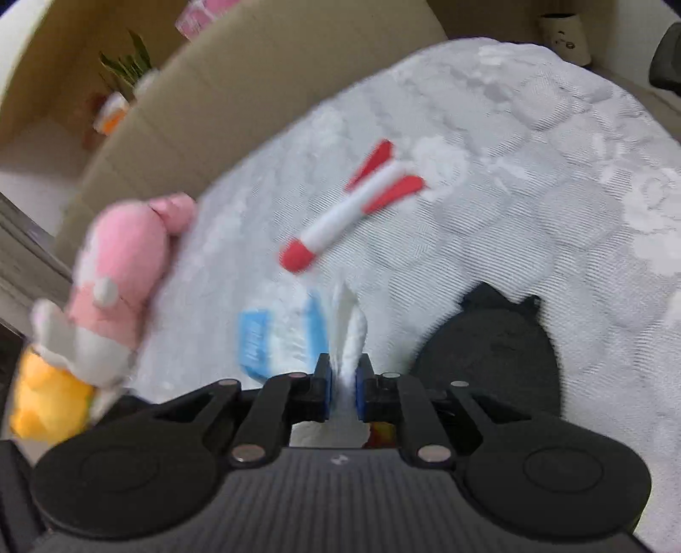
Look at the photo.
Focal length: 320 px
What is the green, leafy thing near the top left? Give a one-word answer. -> Plant
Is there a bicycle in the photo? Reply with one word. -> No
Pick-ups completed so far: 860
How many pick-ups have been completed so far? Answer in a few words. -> 860 pick-ups
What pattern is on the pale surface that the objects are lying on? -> It has a quilted pattern of rounded, honeycomb-like cells with some white flowers.
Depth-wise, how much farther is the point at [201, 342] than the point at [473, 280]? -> roughly 18.2 cm
